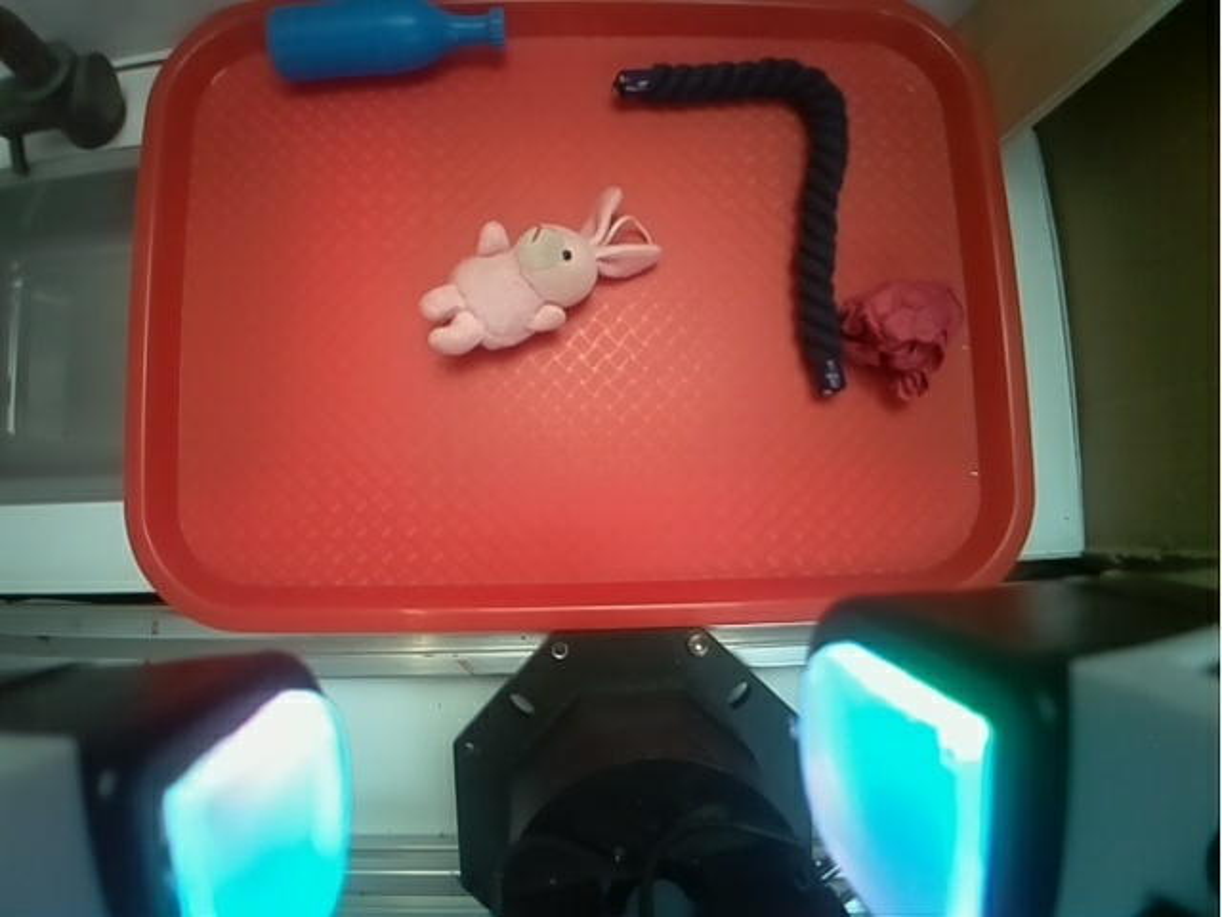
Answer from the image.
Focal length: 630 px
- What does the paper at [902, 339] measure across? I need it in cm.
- 4.8 cm
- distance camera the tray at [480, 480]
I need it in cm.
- 29.0 cm
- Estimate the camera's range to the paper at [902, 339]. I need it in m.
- 0.260 m
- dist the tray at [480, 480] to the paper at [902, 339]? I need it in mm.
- 193 mm
